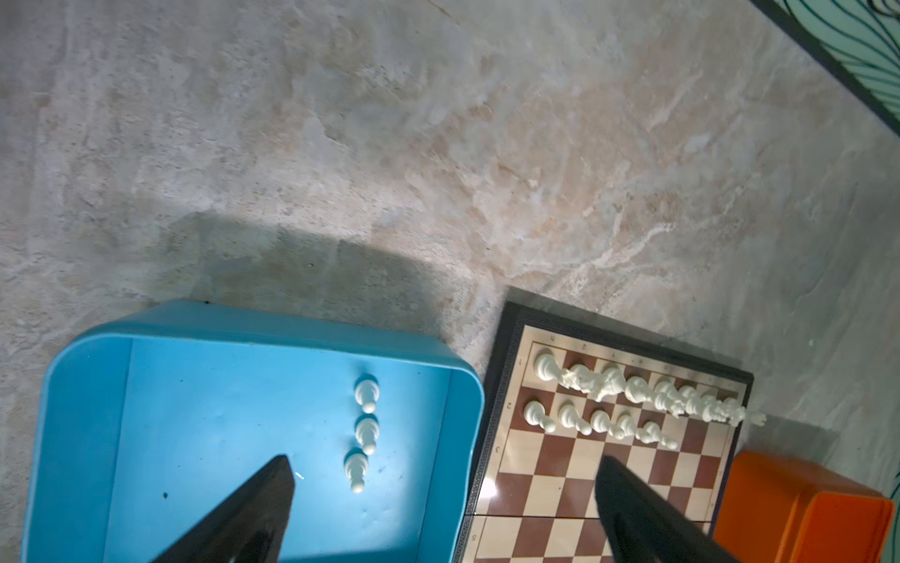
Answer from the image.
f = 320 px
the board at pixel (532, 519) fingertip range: 205 millimetres
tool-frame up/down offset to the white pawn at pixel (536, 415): 88 millimetres down
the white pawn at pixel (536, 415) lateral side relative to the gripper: Right
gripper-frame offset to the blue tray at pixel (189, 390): 142 millimetres to the left / 40 millimetres down / 77 millimetres forward
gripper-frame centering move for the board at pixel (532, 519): 72 millimetres to the right / 173 millimetres down
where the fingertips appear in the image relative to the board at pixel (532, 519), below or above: Above
